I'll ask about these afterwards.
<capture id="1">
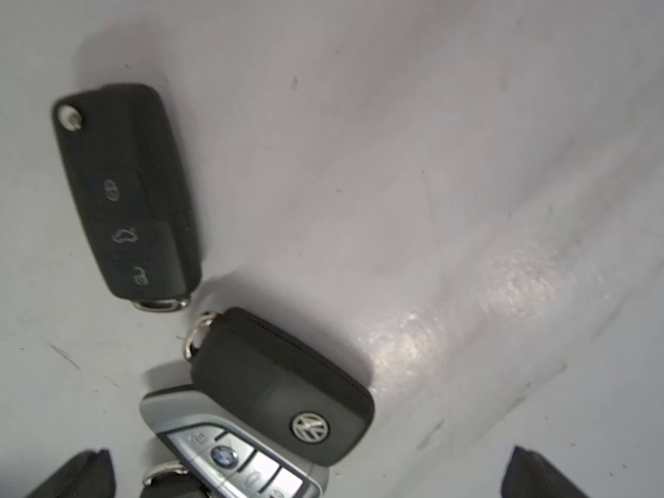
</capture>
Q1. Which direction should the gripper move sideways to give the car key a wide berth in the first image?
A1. right

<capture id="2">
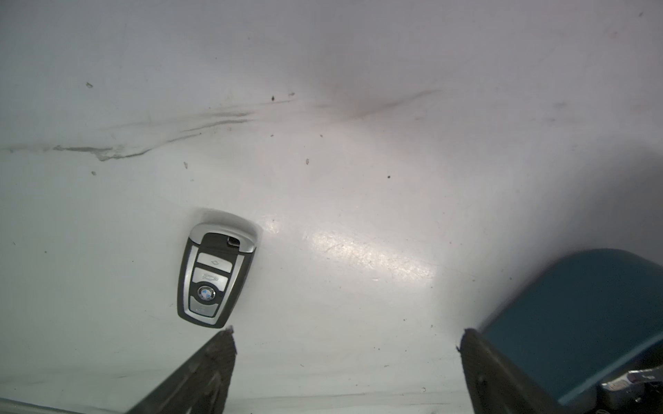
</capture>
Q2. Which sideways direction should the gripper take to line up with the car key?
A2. left

